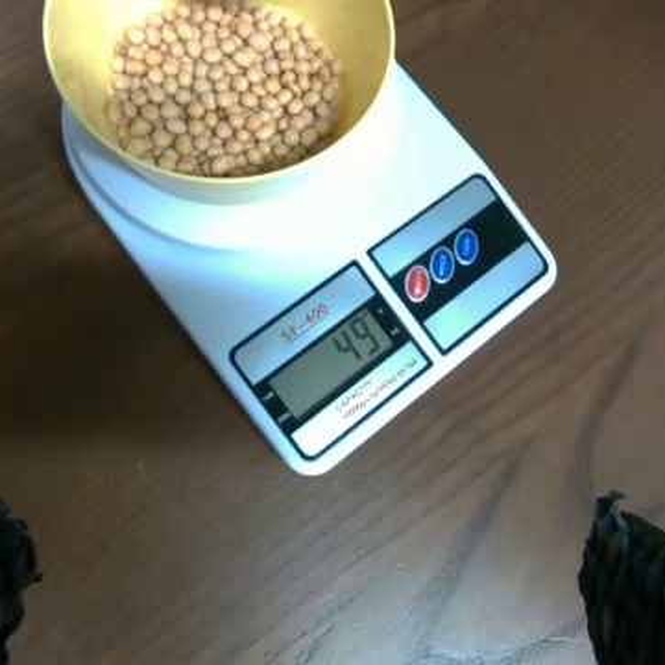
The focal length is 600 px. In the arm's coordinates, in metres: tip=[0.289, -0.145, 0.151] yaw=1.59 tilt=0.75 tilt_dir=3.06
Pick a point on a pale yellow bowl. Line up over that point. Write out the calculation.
Pale yellow bowl: pixel (84, 28)
Spot straight below the gripper: (273, 523)
Offset right in the picture ≈ -0.075 m
Offset up in the picture ≈ 0.167 m
Picture right, in the arm's axes = (cos(yaw), sin(yaw)) = (cos(1.59), sin(1.59)) = (-0.019, 1.000)
Picture up, in the arm's axes = (-sin(yaw), cos(yaw)) = (-1.000, -0.019)
Move = offset right * picture right + offset up * picture up = -0.075 * (-0.019, 1.000) + 0.167 * (-1.000, -0.019) = (-0.166, -0.078) m
Goal = tip + move = (0.289, -0.145) + (-0.166, -0.078) = (0.123, -0.223) m
Distance to move = sqrt((-0.166)^2 + (-0.078)^2) = 0.183 m
Lined up already (within 0.02 m)? 0.183 >= 0.02, so no
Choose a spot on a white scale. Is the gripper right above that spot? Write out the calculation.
White scale: pixel (342, 285)
Spot straight below the gripper: (273, 523)
Offset right in the picture ≈ 0.025 m
Offset up in the picture ≈ 0.096 m
Picture right, in the arm's axes = (cos(yaw), sin(yaw)) = (cos(1.59), sin(1.59)) = (-0.019, 1.000)
Picture up, in the arm's axes = (-sin(yaw), cos(yaw)) = (-1.000, -0.019)
Move = offset right * picture right + offset up * picture up = 0.025 * (-0.019, 1.000) + 0.096 * (-1.000, -0.019) = (-0.096, 0.023) m
Goal = tip + move = (0.289, -0.145) + (-0.096, 0.023) = (0.193, -0.122) m
Distance to move = sqrt((-0.096)^2 + 0.023^2) = 0.099 m
Lined up (within 0.02 m)? 0.099 >= 0.02, so no
